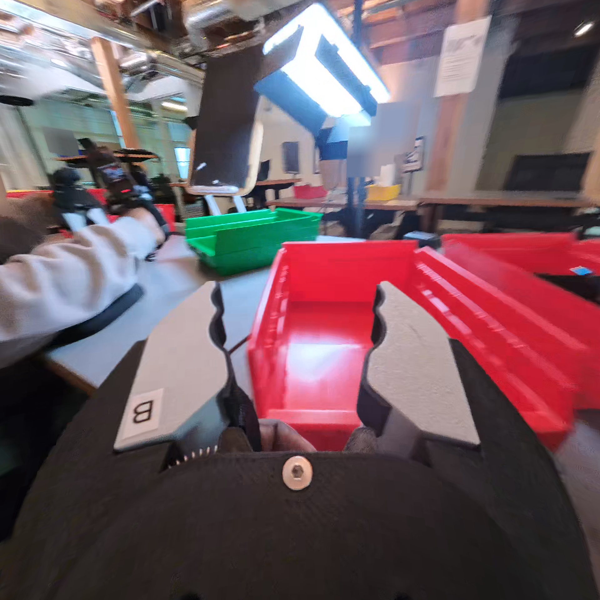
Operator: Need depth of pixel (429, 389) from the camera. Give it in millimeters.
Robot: About 73 mm from the camera.
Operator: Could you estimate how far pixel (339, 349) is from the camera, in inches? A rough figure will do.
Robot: Maybe 13 in.
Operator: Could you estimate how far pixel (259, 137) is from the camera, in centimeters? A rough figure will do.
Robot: Close to 80 cm.
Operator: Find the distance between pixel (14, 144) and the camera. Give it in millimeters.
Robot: Depth: 4241 mm.
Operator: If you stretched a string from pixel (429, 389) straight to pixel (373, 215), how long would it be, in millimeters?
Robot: roughly 1934 mm
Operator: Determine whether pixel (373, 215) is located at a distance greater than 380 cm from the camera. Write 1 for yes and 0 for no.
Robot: 0
